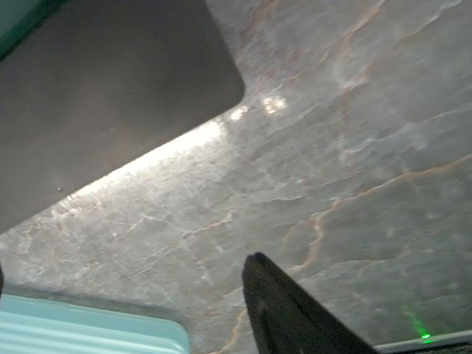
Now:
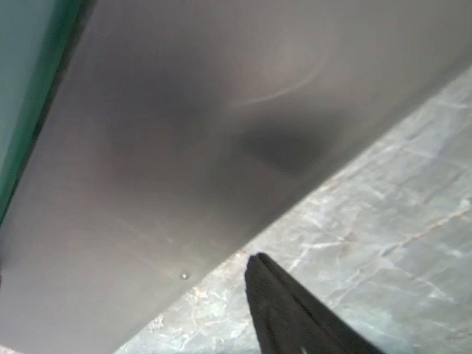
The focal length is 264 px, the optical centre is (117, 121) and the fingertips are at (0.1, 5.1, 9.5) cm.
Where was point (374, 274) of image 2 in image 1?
[175, 250]
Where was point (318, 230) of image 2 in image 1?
[152, 206]
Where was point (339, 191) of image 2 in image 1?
[170, 182]
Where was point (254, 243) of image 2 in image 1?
[113, 202]
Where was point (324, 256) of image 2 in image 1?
[151, 227]
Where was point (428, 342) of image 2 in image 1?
[194, 315]
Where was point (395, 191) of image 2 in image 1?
[198, 194]
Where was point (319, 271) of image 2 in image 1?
[145, 237]
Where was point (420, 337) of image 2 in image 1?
[191, 309]
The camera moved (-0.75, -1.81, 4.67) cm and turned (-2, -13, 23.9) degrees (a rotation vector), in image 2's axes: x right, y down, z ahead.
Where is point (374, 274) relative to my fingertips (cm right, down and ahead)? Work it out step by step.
Same point in image 1: (175, 250)
Lens distortion: small, but non-square pixels can throw off triangulation
Estimated depth ≈ 11.4 cm
Right of the camera ≈ 11.1 cm
Down from the camera ≈ 6.2 cm
Offset = (right, down, depth) − fingertips = (11.1, 6.2, 11.4) − (0.1, 5.1, 9.5) = (11.0, 1.1, 1.9) cm
Between the fingers? no
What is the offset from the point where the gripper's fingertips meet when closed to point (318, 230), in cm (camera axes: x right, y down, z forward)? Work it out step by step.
Same point in image 1: (152, 206)
Lens distortion: small
Corrected for the turn = (152, 206) rotated by (2, 13, -23.9) degrees = (246, 166)
Parallax in x = 246 − 318 = -72 px
Pixels from centre = 246 − 117 = 129 px
Depth = (focal length × move right − pixels from centre × move ahead) ÷ parallax = (264 × (-0.75) − 129 × 4.67) ÷ (-72) = (-198 − 602.43) ÷ (-72) = -800.43 ÷ (-72) = 11.1 cm
Right of the camera ≈ 8.4 cm
Down from the camera ≈ 4.3 cm
Offset = (right, down, depth) − fingertips = (8.4, 4.3, 11.1) − (0.1, 5.1, 9.5) = (8.3, -0.8, 1.6) cm
Between the fingers? no
